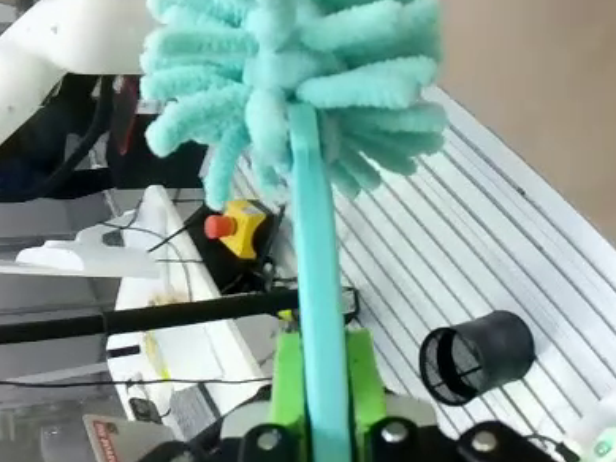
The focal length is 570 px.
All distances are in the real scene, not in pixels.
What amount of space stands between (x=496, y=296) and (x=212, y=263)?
1.687 ft

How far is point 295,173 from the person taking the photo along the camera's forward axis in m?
0.128

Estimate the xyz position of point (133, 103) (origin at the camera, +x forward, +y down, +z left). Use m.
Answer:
(2.049, -0.480, 0.659)

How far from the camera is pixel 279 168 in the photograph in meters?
0.137

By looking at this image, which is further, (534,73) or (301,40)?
(534,73)

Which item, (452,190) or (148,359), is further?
(148,359)

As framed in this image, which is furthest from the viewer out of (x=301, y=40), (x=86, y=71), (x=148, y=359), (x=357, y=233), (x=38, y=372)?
(x=38, y=372)

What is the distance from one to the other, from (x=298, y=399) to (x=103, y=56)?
617 mm

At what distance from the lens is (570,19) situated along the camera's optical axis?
0.366 metres

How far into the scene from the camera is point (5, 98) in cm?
64.1

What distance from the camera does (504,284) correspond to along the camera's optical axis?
592 mm

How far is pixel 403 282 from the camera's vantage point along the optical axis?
71.2 centimetres

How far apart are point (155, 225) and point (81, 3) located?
0.507 metres

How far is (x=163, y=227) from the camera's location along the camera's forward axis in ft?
3.327

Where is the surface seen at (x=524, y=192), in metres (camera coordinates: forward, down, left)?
(0.569, -0.040, -0.228)

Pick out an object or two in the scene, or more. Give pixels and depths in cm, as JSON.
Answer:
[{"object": "handle", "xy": [317, 250], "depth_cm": 12.3}]

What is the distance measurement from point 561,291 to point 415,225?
0.211 m

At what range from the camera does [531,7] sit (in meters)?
0.391
